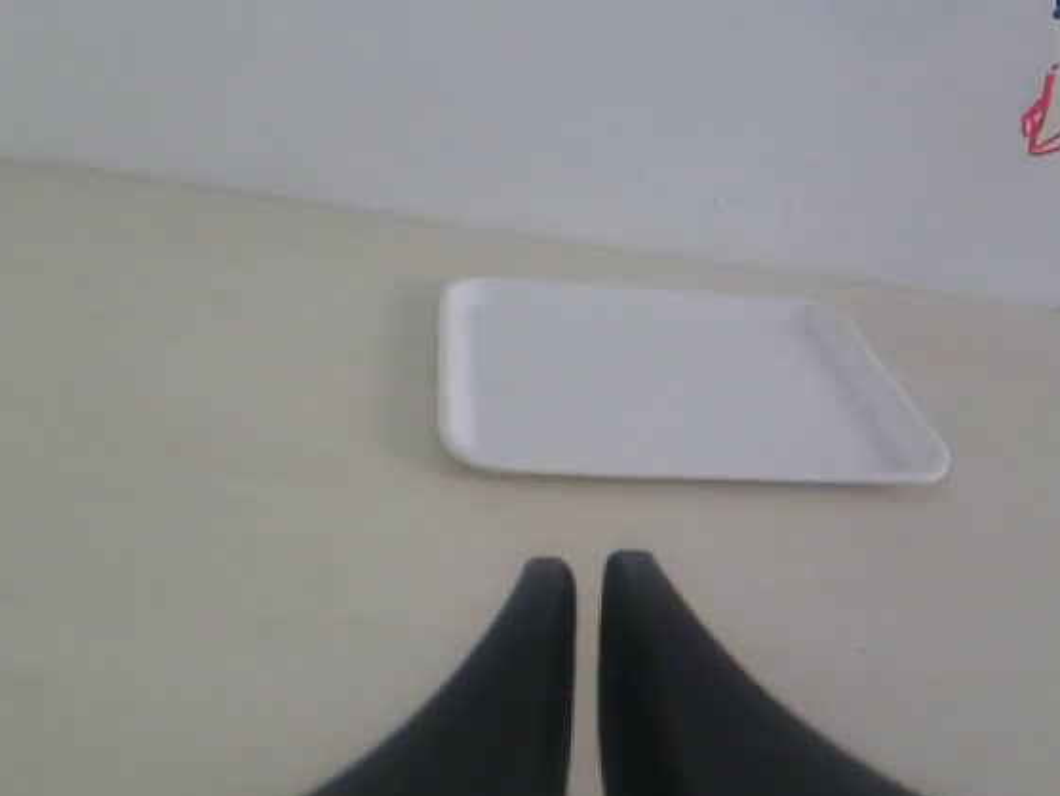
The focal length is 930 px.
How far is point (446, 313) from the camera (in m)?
0.543
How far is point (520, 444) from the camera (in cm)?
45.6
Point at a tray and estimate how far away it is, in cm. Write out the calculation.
Location: (670, 383)
Edge pixels: (438, 372), (905, 394)
Span in pixels = sqrt((905 - 438)^2 + (394 - 372)^2) = 468 px
Real span ≈ 26.3 cm
Distance = focal length * real span / span in pixels = 930 * 26.3 / 468 = 52.3 cm
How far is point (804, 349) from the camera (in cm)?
58.3
